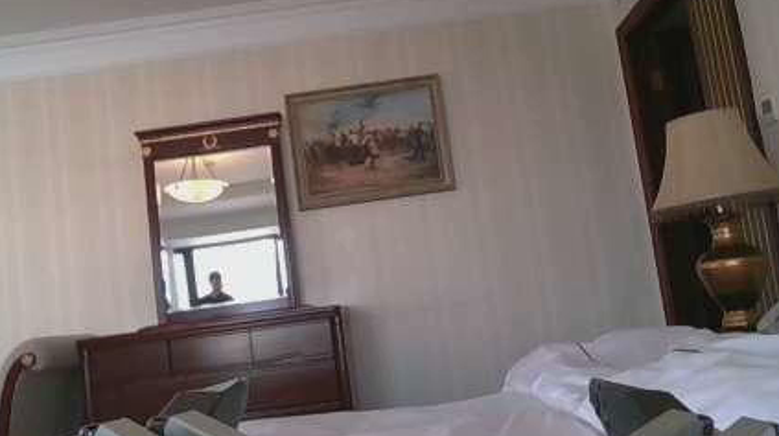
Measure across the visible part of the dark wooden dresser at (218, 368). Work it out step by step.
Physical size ≈ 112.4 cm
Opposite edges: (84, 382), (345, 356)
Apparent size = √((345 - 84)² + (382 - 356)²) = 262 px
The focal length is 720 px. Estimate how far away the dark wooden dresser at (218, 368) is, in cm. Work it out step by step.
Depth = focal length · physical size / apparent size = 720 · 112.4 / 262 = 308.9 cm
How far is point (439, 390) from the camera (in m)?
3.50
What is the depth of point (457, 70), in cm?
369.7
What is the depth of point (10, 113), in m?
3.71
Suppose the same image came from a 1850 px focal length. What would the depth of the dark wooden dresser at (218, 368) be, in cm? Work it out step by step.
Depth = focal length · physical size / apparent size = 1850 · 112.4 / 262 = 793.7 cm
